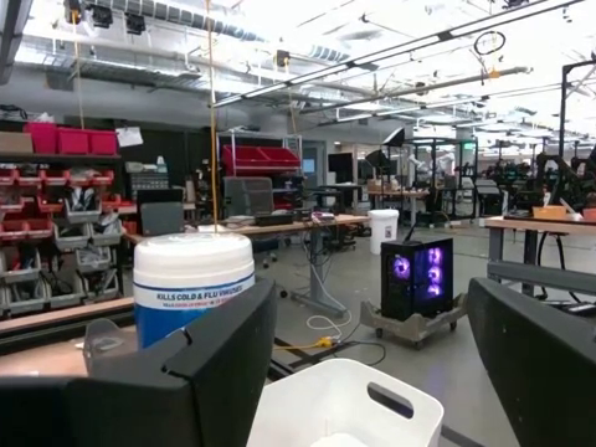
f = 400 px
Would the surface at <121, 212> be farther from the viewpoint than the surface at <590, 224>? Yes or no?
yes

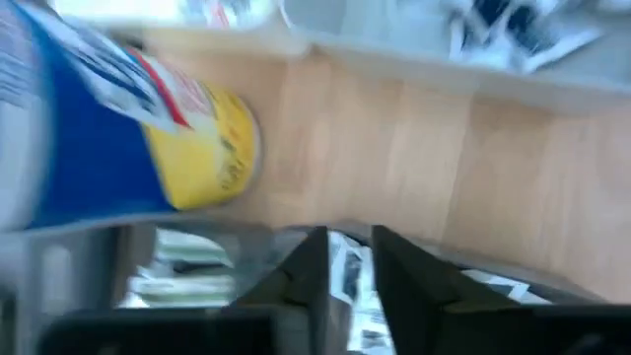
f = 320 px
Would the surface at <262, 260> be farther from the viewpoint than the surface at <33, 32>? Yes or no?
yes

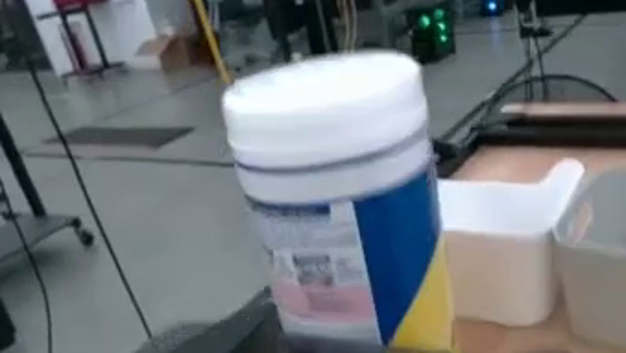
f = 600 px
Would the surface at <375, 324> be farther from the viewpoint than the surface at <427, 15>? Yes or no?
no

